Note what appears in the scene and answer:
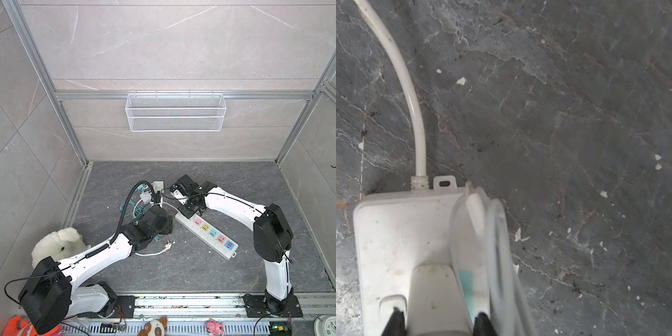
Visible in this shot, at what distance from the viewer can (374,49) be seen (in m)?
0.139

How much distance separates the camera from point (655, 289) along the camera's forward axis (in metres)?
0.238

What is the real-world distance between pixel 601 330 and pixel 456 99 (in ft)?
0.691

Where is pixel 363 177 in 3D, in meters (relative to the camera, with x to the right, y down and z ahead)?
(-0.090, 0.005, 0.138)

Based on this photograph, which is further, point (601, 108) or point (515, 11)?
point (601, 108)

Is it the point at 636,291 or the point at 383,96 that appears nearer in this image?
the point at 383,96

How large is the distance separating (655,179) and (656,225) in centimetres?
3.6

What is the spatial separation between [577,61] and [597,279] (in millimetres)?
158

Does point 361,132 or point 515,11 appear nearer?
point 361,132

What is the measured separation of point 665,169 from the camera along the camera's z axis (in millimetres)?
233

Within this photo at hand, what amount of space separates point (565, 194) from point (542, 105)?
0.210 ft

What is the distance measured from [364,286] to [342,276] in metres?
0.029

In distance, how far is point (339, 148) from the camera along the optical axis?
132 millimetres

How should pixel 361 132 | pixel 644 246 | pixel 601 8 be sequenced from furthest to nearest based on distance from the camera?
pixel 644 246, pixel 601 8, pixel 361 132

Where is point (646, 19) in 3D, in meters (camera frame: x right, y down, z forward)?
(0.099, -0.100, 0.216)

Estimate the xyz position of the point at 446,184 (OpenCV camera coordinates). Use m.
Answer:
(-0.041, 0.010, 0.160)

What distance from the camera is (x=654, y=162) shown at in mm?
228

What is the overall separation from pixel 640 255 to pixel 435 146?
190 mm

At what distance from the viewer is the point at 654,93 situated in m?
0.224

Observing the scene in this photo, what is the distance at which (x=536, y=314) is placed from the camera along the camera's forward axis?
7.64 inches

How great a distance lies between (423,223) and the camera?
0.436ft

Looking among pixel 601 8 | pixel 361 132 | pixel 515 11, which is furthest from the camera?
pixel 601 8

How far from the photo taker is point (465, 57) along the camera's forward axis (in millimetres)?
162
